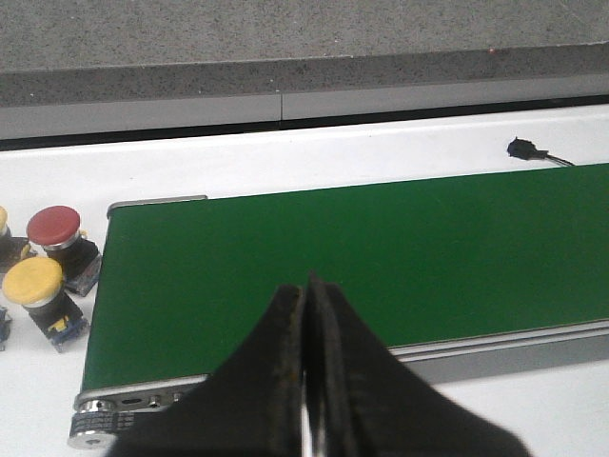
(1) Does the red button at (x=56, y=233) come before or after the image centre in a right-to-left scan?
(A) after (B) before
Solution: A
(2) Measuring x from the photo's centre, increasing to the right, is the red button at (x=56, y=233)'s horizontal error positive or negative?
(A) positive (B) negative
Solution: B
